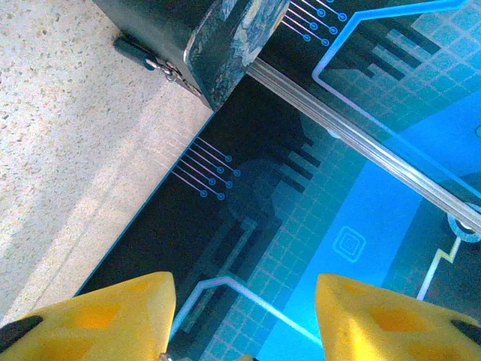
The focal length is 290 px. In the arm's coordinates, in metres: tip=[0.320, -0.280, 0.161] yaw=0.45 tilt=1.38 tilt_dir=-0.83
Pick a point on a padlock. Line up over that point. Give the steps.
Padlock: at (139, 53)
Spot straight below the gripper: left of the picture
Offset right in the picture ≈ 0.048 m
Offset up in the picture ≈ -0.130 m
Picture right, in the arm's axes = (cos(yaw), sin(yaw)) = (cos(0.45), sin(0.45)) = (0.900, 0.435)
Picture up, in the arm's axes = (-sin(yaw), cos(yaw)) = (-0.435, 0.900)
Move = offset right × picture right + offset up × picture up = 0.048 × (0.900, 0.435) + (-0.130) × (-0.435, 0.900) = (0.100, -0.096) m
Target = tip + move = (0.320, -0.280) + (0.100, -0.096) = (0.420, -0.376) m
Length of the move = √(0.100² + (-0.096)²) = 0.139 m
Lined up before the move (within 0.02 m)? 0.139 ≥ 0.02, so no
